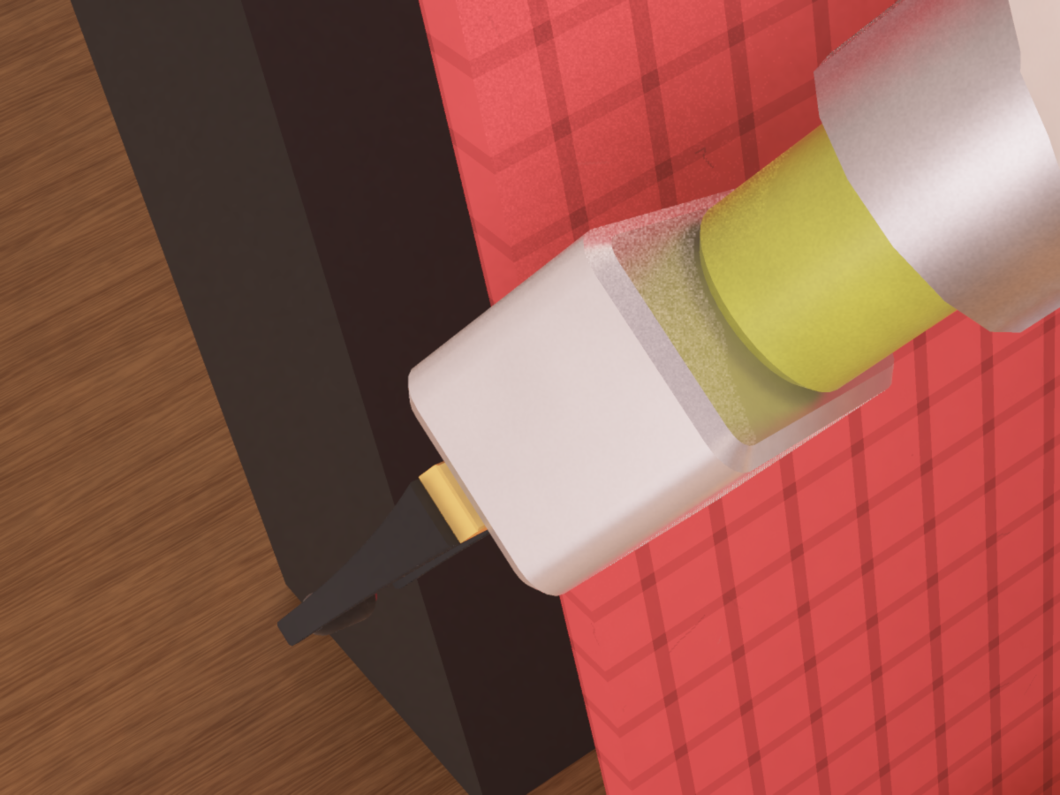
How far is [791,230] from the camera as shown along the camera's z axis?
39.5 cm

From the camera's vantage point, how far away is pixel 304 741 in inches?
75.56

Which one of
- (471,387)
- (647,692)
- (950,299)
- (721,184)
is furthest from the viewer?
(647,692)

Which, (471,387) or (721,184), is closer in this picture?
(471,387)

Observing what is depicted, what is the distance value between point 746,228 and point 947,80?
55 millimetres

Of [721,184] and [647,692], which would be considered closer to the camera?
[721,184]

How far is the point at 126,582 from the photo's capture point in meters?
2.124

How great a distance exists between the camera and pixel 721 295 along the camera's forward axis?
404mm

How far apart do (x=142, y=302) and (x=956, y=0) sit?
2.196 meters

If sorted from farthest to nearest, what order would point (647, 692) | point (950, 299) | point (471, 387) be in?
point (647, 692) → point (471, 387) → point (950, 299)

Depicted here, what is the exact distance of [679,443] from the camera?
0.384 m

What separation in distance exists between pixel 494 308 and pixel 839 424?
262 mm

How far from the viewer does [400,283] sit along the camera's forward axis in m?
1.435

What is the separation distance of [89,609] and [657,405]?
1799 mm

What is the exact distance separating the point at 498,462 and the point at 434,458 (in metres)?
1.140

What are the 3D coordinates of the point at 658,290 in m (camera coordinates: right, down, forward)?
(0.025, -0.021, 0.393)

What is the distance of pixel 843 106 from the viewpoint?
37.9 centimetres

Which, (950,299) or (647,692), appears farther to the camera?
(647,692)

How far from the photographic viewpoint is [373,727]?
1918mm

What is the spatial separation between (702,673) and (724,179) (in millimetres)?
188

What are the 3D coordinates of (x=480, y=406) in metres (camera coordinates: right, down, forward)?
(-0.010, 0.002, 0.405)

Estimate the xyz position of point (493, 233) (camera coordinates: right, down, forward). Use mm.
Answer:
(-10, -43, 527)

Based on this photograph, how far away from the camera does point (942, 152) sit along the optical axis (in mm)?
366
